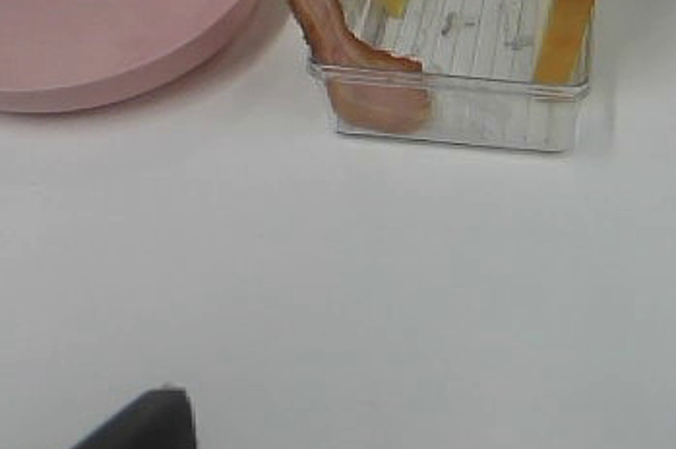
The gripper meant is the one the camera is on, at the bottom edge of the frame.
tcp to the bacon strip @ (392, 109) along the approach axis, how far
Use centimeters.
34.6 centimeters
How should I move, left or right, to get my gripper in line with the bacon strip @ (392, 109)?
left
